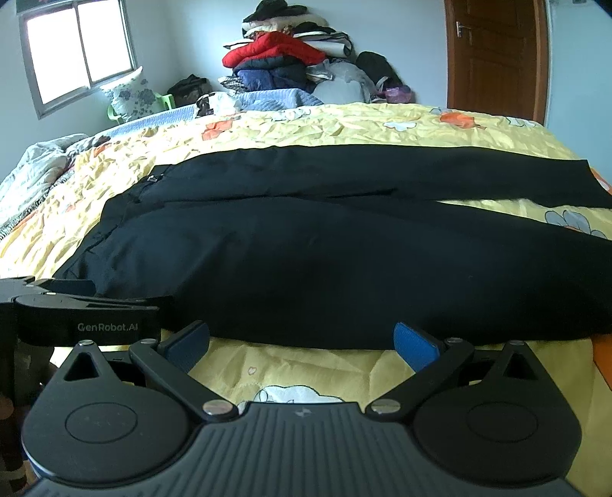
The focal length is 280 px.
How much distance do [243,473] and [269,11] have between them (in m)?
2.337

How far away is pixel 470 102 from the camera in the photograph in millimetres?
1820

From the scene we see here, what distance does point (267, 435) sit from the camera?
4.6 cm

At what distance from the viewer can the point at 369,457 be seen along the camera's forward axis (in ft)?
0.132

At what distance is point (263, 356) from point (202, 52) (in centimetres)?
310.9

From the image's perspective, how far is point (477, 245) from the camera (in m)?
0.213

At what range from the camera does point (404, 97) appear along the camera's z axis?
72.86 inches

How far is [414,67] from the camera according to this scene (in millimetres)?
1848

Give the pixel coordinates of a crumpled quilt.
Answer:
(34, 168)

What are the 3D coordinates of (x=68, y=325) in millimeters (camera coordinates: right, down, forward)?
(-118, 35, 104)

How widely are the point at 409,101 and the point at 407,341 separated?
7.771ft

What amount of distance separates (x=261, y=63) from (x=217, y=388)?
76.12 inches

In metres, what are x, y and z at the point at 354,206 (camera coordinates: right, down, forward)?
(0.048, -0.047, 0.269)

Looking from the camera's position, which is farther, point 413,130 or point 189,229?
point 413,130

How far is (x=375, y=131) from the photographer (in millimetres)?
468

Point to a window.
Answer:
(77, 50)

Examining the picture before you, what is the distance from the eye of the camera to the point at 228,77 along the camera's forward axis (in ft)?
5.563

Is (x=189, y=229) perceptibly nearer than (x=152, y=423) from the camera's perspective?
No

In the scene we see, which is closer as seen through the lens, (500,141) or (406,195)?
(406,195)
